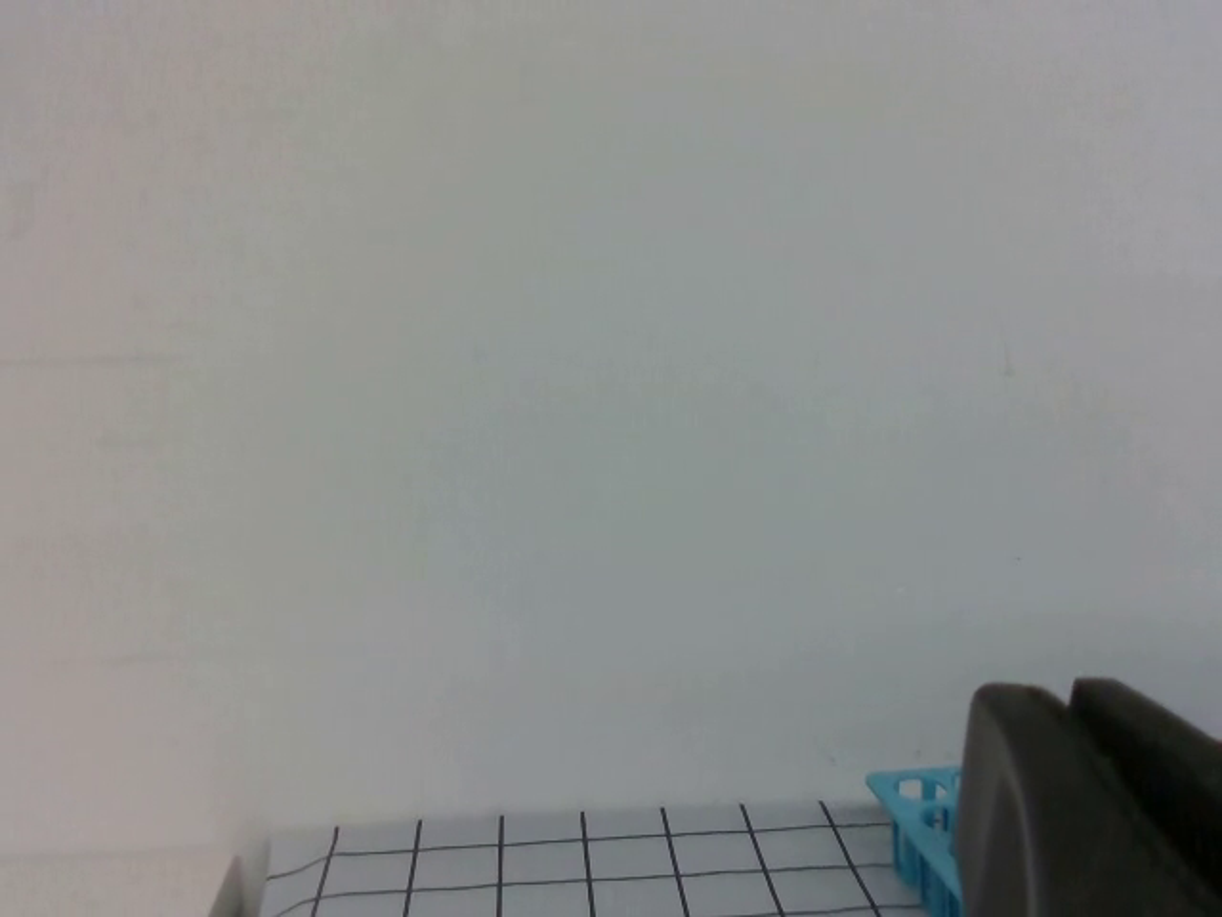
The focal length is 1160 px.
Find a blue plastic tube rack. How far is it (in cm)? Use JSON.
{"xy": [911, 812], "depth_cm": 59.0}
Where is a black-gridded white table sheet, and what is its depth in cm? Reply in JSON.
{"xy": [575, 862], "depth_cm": 62.8}
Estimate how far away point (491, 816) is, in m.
0.670
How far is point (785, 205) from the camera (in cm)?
60.8
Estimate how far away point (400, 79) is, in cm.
57.5
